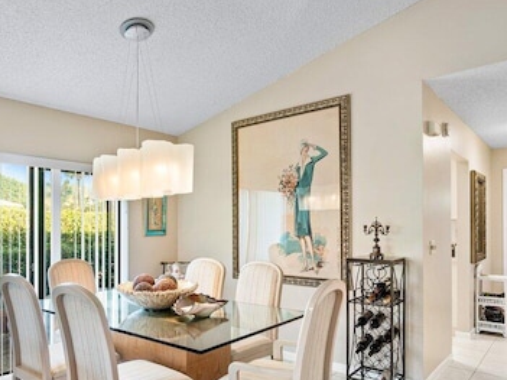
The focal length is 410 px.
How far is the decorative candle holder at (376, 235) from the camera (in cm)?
331.4
